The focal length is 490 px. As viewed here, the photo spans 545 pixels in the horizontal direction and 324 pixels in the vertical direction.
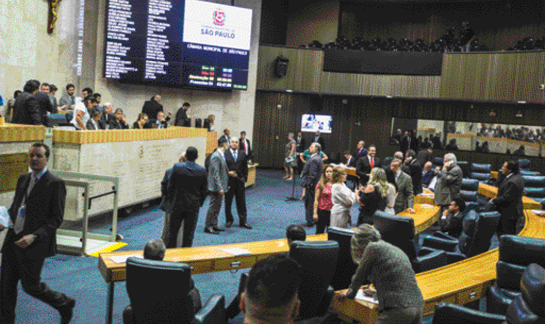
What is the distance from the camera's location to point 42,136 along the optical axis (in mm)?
6312

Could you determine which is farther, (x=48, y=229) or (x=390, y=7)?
(x=390, y=7)

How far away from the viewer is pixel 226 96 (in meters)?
16.2

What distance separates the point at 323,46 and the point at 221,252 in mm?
14454

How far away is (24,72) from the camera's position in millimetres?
9859

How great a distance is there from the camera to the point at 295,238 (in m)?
4.44

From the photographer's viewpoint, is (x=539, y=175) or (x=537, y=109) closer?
(x=539, y=175)

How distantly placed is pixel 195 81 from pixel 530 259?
37.3ft

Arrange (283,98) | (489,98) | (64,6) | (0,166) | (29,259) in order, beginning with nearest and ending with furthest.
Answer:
(29,259) → (0,166) → (64,6) → (489,98) → (283,98)

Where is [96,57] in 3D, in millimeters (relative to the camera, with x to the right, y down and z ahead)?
(-4603, -2739, 12844)

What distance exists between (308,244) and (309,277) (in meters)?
0.31

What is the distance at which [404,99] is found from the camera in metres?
18.0

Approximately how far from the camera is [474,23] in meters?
19.1

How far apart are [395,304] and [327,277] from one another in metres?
0.91

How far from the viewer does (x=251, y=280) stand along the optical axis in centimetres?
170

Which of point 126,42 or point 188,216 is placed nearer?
point 188,216

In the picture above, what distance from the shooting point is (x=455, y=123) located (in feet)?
57.0

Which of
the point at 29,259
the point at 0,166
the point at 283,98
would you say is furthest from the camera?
the point at 283,98

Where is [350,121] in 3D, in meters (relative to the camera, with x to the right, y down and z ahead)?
(2.98, -1.54, 18.64)

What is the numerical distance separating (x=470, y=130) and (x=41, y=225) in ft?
52.1

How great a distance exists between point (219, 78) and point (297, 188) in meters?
4.08

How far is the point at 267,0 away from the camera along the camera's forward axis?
19109mm

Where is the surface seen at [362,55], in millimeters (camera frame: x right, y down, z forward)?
(3143, -3732, 17141)
